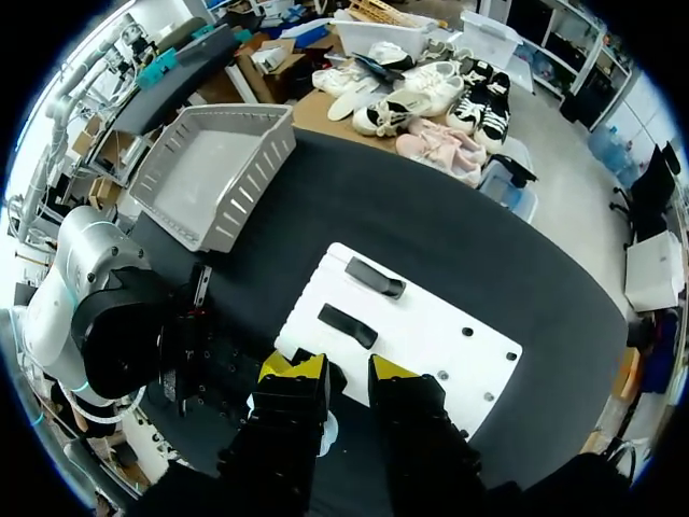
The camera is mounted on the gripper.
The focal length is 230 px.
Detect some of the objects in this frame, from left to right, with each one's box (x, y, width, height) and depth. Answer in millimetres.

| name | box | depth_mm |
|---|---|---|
| gray plastic basket | [130, 103, 166, 149] | 354 |
| white plastic board | [275, 243, 247, 194] | 252 |
| white sneaker | [312, 68, 53, 30] | 613 |
| black handle | [318, 304, 60, 46] | 244 |
| black handle | [346, 257, 60, 42] | 250 |
| white sneaker | [352, 89, 79, 48] | 537 |
| pink sneaker | [395, 132, 86, 56] | 474 |
| pink sneaker | [408, 117, 79, 49] | 483 |
| black sneaker | [446, 83, 44, 52] | 523 |
| black sneaker | [474, 96, 36, 58] | 502 |

